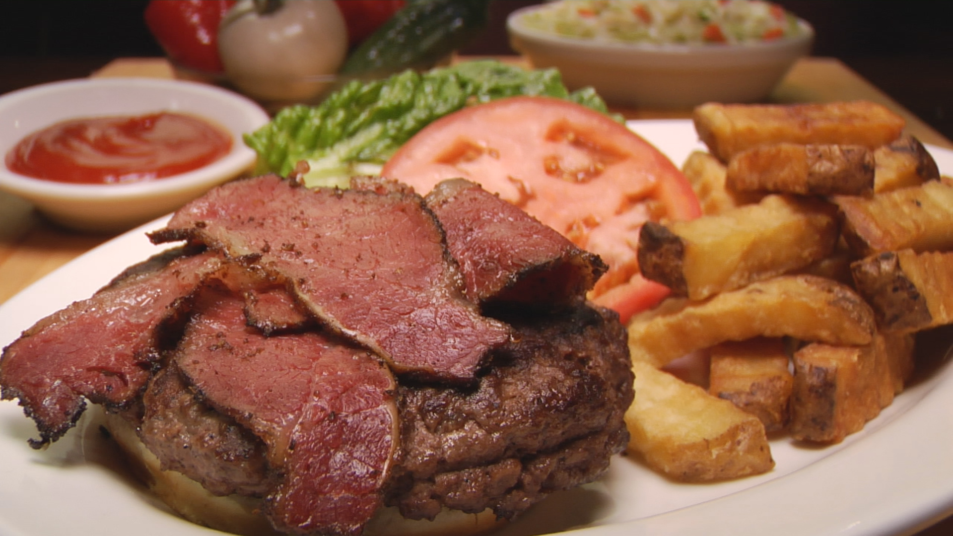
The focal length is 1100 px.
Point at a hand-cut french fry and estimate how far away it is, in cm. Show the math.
Location: (753, 318)
Opposite edges: (629, 332), (869, 305)
Apparent span = √((869 − 629)² + (332 − 305)²) = 242 px
True span ≈ 6.0 cm
Distance from the camera = focal length × true span ÷ apparent span = 1100 × 6.0 ÷ 242 = 27.3 cm
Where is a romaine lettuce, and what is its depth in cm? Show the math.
Location: (391, 117)
Opposite edges: (256, 152), (591, 89)
Apparent span = √((591 − 256)² + (152 − 89)²) = 341 px
True span ≈ 12.6 cm
Distance from the camera = focal length × true span ÷ apparent span = 1100 × 12.6 ÷ 341 = 40.6 cm
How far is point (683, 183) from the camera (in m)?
0.334
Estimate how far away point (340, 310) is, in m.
0.232
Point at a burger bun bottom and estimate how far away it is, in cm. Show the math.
Location: (249, 508)
Opposite edges: (131, 468), (500, 525)
Apparent span = √((500 − 131)² + (525 − 468)²) = 373 px
True span ≈ 7.9 cm
Distance from the camera = focal length × true span ÷ apparent span = 1100 × 7.9 ÷ 373 = 23.3 cm
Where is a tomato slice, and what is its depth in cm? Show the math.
Location: (559, 179)
Opposite edges: (430, 125), (696, 217)
Apparent span = √((696 − 430)² + (217 − 125)²) = 281 px
True span ≈ 8.7 cm
Distance from the camera = focal length × true span ÷ apparent span = 1100 × 8.7 ÷ 281 = 34.1 cm
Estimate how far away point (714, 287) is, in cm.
27.8
